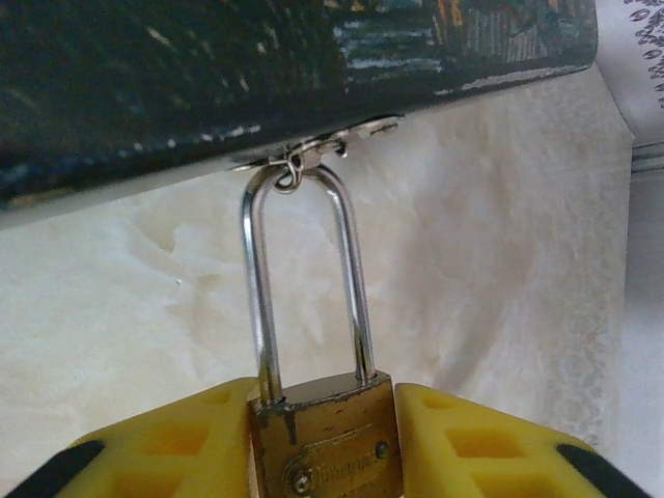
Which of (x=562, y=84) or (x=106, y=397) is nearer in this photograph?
(x=106, y=397)

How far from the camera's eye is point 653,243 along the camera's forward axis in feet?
1.781

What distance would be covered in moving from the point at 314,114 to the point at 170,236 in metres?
0.082

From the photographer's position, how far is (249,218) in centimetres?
7.6

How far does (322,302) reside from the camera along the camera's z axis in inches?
6.44

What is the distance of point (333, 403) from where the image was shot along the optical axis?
7.8cm

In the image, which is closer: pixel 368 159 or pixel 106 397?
pixel 106 397

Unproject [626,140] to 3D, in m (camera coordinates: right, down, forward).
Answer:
(0.381, -0.142, 0.511)

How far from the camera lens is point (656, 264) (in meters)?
0.534

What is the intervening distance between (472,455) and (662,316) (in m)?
0.595

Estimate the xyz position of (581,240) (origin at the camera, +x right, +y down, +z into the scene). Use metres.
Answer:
(0.242, -0.012, 0.382)

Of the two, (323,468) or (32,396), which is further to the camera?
(32,396)

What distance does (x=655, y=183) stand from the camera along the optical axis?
0.562 meters

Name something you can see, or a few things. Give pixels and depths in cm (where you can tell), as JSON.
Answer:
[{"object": "silvery shackle", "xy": [358, 281], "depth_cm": 8.9}, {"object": "dark-blue painted box", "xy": [209, 73]}, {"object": "padlock", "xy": [327, 447], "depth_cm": 7.7}, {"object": "small metal hasp", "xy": [312, 156]}]

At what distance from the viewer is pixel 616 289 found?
463 mm

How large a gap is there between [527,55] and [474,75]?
22 millimetres

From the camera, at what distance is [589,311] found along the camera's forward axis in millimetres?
394

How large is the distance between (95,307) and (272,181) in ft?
0.224
